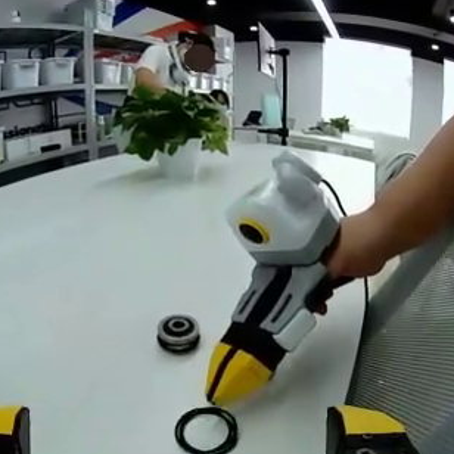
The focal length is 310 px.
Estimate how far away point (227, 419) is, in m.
0.23
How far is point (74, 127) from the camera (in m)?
2.62
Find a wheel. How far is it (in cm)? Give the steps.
Position in the image: (179, 333)
Opposite edges: (156, 333), (199, 333)
Size in the image = 199 − 156 = 43 px
True size ≈ 4.2 cm
Distance from the camera = focal length × true size / size in the image = 310 × 4.2 / 43 = 30.3 cm
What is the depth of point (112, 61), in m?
2.34
